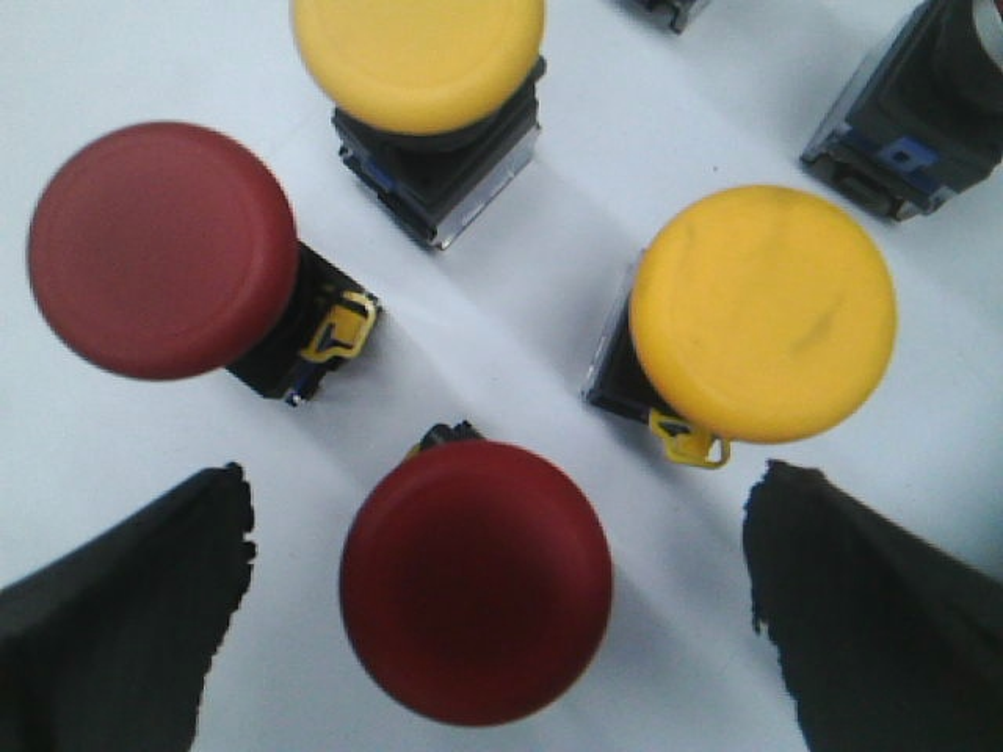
Turning the picture a quarter turn counterclockwise, is the yellow button located at <764, 293> then above or below the red button located at <165, 257>? above
To put the red button located at <165, 257> at the image centre by turning the camera, should the camera turn right or left? left
